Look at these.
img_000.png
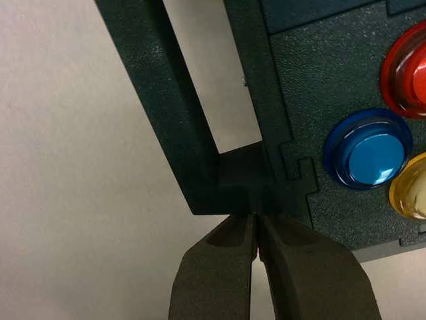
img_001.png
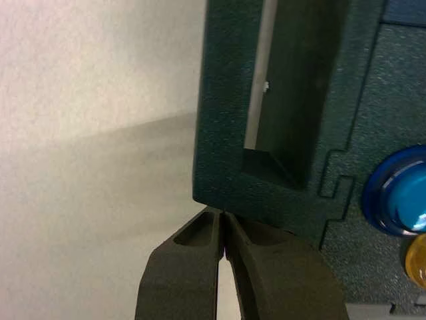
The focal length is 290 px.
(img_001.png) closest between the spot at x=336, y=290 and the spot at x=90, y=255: the spot at x=336, y=290
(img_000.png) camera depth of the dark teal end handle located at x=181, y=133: 10.0 cm
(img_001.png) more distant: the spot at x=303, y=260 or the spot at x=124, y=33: the spot at x=124, y=33
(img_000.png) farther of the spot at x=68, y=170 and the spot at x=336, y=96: the spot at x=68, y=170
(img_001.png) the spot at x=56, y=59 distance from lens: 15.9 cm
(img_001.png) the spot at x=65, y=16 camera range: 15.3 cm
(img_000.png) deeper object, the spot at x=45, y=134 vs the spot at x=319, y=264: the spot at x=45, y=134
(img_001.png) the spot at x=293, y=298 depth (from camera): 6.9 cm
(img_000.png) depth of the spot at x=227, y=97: 19.0 cm
